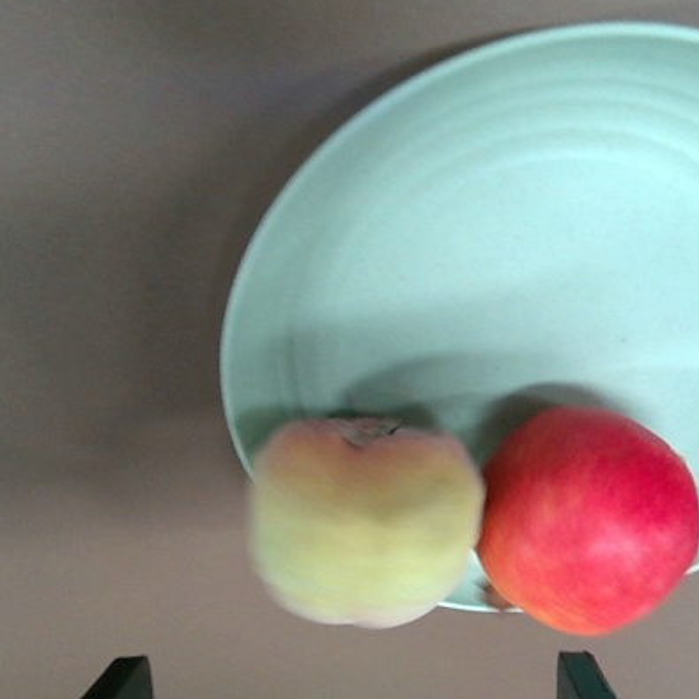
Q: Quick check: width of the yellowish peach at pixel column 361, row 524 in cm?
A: 7.8 cm
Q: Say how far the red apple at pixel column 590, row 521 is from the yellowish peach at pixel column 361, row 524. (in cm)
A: 7.3 cm
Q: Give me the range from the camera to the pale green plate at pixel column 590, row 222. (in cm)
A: 22.0 cm
